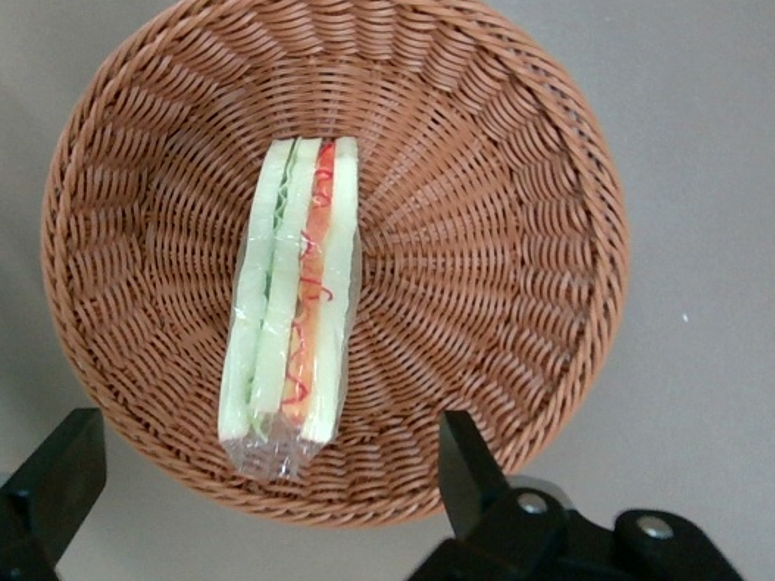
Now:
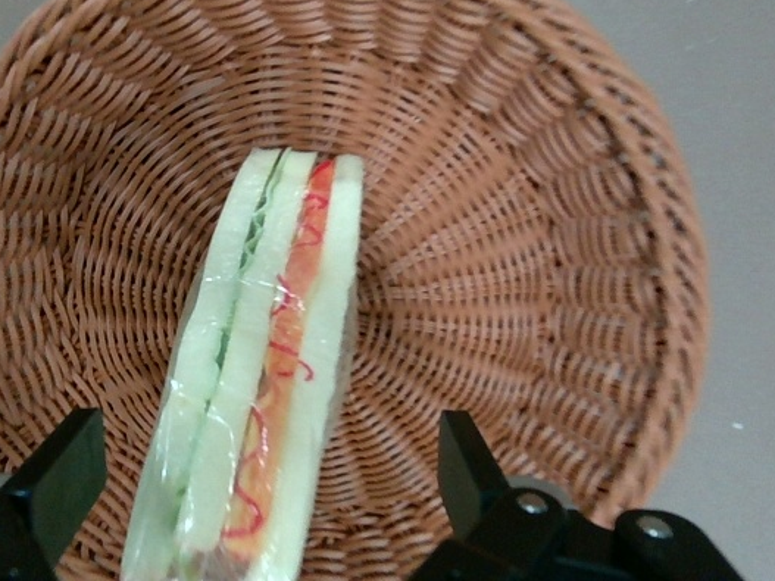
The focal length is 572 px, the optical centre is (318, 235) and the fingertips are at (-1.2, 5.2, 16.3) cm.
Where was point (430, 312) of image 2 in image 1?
[422, 250]
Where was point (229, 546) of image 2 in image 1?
[287, 409]
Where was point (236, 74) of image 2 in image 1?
[253, 85]
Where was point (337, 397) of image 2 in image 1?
[351, 310]
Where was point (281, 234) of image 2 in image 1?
[300, 201]
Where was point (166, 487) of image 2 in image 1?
[241, 376]
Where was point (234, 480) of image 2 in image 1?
[285, 369]
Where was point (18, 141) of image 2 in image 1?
[101, 156]
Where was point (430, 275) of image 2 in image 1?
[419, 222]
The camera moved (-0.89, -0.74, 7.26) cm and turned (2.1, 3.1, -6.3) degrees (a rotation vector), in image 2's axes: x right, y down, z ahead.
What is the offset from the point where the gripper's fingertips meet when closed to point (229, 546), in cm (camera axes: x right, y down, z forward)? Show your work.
Same point in image 1: (287, 409)
Lens distortion: small
Corrected for the turn = (287, 409) rotated by (-2.1, -3.1, 6.3) degrees = (235, 427)
Parallax in y = 427 − 546 = -119 px
Pixels from centre = 427 − 235 = 192 px
Depth = (focal length × move down − pixels from centre × move ahead) / parallax = (572 × (-0.74) − 192 × 7.26) / (-119) = (-423.28 − 1393.92) / (-119) = -1817.2 / (-119) = 15.3 cm
Right of the camera = (x − centre x) × depth / focal length = (229 − 318) × 15.3 / 572 = -2.4 cm
Down from the camera = (y − centre y) × depth / focal length = (546 − 235) × 15.3 / 572 = 8.3 cm
Offset = (right, down, depth) − fingertips = (-2.4, 8.3, 15.3) − (-1.2, 5.2, 16.3) = (-1.2, 3.1, -1.0) cm
Between the fingers? no
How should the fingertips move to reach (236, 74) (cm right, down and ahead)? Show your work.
Same point in image 1: (253, 85)
Lens distortion: small
Corrected for the turn = (253, 85) rotated by (-2.1, -3.1, 6.3) degrees = (238, 98)
Parallax in y = 98 − 74 = 24 px
Pixels from centre = 98 − 235 = -137 px
Depth = (focal length × move down − pixels from centre × move ahead) / parallax = (572 × (-0.74) − (-137) × 7.26) / 24 = (-423.28 − (-994.62)) / 24 = 571.34 / 24 = 23.8 cm
Right of the camera = (x − centre x) × depth / focal length = (236 − 318) × 23.8 / 572 = -3.4 cm
Down from the camera = (y − centre y) × depth / focal length = (74 − 235) × 23.8 / 572 = -6.7 cm
Offset = (right, down, depth) − fingertips = (-3.4, -6.7, 23.8) − (-1.2, 5.2, 16.3) = (-2.2, -11.9, 7.5) cm
Between the fingers? no
